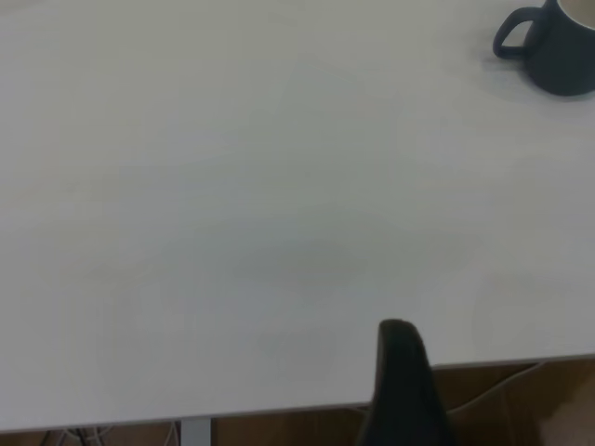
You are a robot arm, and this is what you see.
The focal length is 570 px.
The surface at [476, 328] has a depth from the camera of 0.477 m.
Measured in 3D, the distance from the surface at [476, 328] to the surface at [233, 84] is 0.336 m.
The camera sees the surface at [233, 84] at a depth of 0.587 m.
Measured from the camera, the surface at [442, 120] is 0.566 m away.
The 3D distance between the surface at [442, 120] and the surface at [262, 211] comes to 0.202 m.
